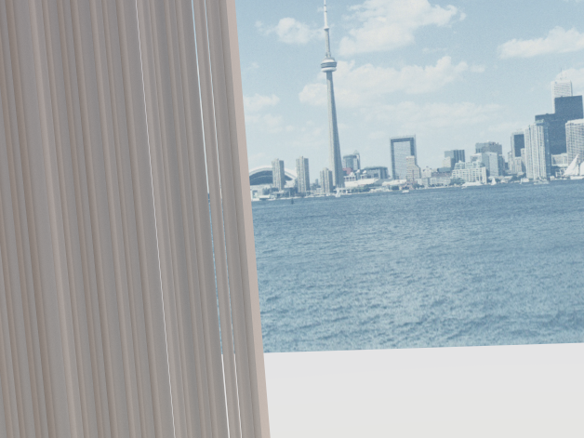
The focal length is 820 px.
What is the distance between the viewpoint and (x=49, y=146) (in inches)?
65.2

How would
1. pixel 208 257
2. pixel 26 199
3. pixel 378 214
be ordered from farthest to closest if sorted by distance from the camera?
pixel 378 214, pixel 208 257, pixel 26 199

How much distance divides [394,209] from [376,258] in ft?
6.47

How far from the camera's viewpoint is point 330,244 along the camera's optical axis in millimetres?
31669

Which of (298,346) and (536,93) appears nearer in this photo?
(536,93)

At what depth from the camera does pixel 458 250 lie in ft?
99.8

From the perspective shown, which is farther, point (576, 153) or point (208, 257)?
point (576, 153)

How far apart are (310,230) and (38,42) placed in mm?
30251

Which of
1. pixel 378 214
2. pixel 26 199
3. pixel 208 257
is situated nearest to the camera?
pixel 26 199

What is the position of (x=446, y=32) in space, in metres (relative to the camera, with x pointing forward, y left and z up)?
(30.21, -5.66, 6.82)

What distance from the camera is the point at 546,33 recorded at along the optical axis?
29315 millimetres

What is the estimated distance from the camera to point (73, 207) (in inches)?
66.3

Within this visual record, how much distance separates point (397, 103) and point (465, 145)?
2.97 metres

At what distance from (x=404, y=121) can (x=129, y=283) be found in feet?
97.2

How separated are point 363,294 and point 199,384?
30.0 meters

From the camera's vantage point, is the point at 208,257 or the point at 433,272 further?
the point at 433,272

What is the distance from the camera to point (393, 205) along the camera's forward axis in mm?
30978

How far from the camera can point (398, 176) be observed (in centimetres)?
3089

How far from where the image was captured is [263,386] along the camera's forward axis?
180cm

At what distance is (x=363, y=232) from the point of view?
31332 millimetres

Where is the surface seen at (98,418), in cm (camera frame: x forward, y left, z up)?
(168, 39, -41)

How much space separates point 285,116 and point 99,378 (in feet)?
100

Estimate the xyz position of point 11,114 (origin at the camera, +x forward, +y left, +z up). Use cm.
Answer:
(164, 55, 20)
